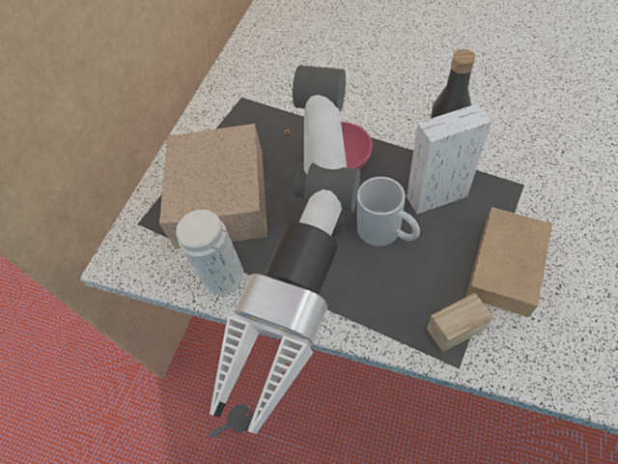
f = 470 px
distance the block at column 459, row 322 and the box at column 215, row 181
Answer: Looks like 42.6 cm.
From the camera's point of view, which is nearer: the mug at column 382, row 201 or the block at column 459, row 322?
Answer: Pretty sure it's the block.
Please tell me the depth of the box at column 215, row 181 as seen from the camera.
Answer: Approximately 75.5 cm.
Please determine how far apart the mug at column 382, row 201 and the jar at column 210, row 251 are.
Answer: I'd say 29.9 cm.
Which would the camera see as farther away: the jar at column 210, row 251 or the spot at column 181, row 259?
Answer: Farther: the spot at column 181, row 259
